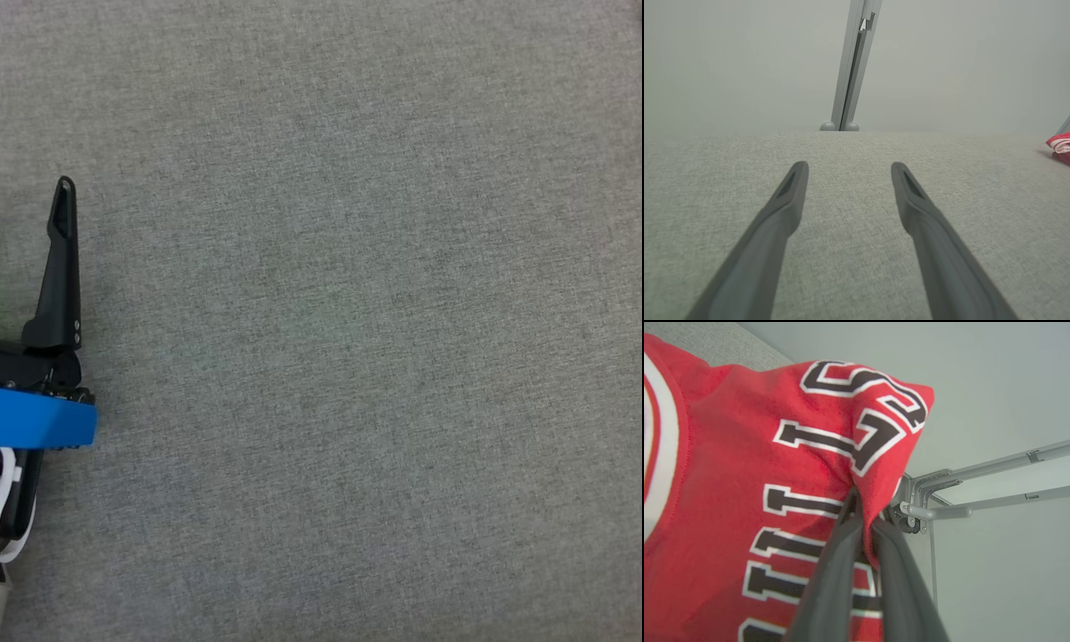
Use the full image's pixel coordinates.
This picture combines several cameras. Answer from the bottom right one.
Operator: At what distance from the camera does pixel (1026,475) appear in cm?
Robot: 72.6
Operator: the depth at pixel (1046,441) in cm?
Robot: 60.7
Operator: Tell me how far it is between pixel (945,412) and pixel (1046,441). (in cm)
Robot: 32.9
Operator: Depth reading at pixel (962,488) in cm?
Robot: 86.6
